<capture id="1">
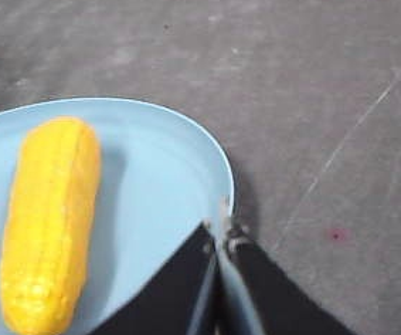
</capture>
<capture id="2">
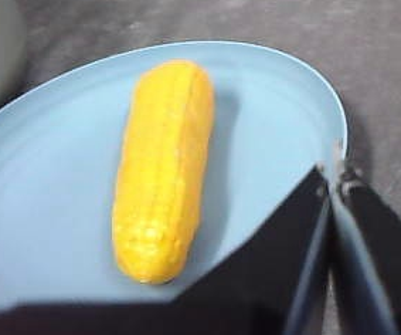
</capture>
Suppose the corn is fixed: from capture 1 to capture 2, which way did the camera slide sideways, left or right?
left
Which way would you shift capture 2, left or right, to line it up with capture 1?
left
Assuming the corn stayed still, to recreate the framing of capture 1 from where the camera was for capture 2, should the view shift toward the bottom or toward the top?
toward the top
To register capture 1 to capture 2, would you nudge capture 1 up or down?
up
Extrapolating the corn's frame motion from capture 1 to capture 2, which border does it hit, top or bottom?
top
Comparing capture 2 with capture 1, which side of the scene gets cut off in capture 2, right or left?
right
